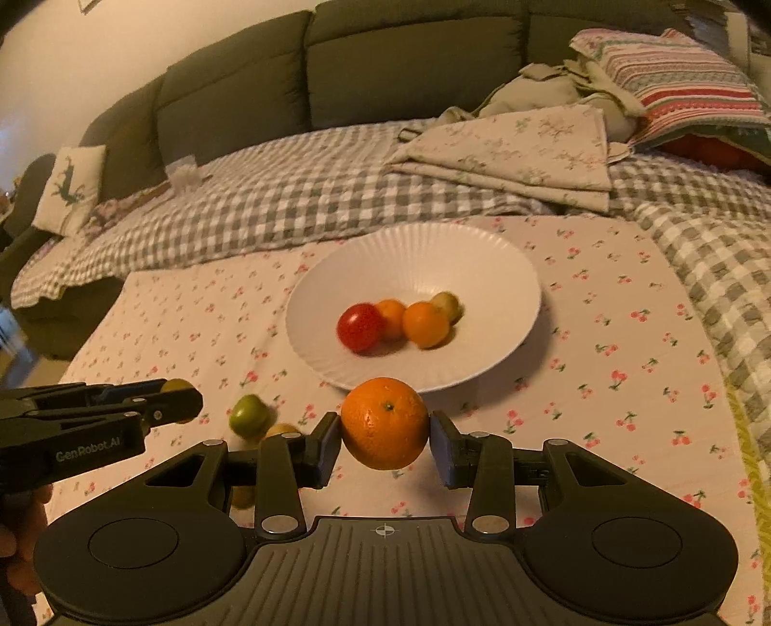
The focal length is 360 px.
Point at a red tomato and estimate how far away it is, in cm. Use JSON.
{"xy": [359, 328], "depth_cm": 26.9}
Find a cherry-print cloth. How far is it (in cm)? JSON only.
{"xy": [603, 385], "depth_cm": 22.6}
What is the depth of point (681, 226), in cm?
26.6
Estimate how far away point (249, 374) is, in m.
0.314
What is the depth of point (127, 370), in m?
0.363
